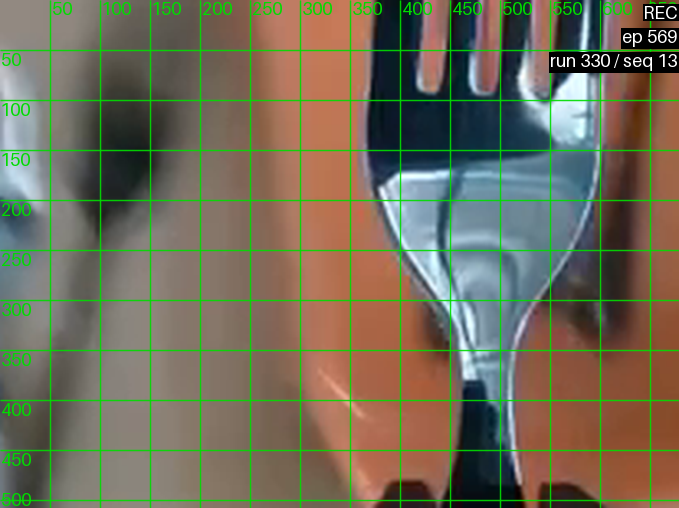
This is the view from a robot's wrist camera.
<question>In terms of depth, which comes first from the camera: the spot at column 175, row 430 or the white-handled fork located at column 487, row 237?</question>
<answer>The white-handled fork located at column 487, row 237.</answer>
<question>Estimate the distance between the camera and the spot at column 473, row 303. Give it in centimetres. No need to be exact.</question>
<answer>About 10cm.</answer>
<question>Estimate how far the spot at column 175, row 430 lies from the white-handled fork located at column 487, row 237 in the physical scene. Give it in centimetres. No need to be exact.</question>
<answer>About 19cm.</answer>
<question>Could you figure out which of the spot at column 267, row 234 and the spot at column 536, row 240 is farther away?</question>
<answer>The spot at column 267, row 234.</answer>
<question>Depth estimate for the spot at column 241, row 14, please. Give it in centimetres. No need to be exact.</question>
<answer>About 28cm.</answer>
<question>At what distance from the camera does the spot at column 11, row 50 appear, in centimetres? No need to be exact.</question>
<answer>About 27cm.</answer>
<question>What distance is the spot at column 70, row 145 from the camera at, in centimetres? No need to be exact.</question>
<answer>About 27cm.</answer>
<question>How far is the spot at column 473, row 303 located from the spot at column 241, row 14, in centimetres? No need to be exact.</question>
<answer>About 20cm.</answer>
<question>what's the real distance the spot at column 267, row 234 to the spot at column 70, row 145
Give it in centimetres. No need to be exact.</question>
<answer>About 5cm.</answer>
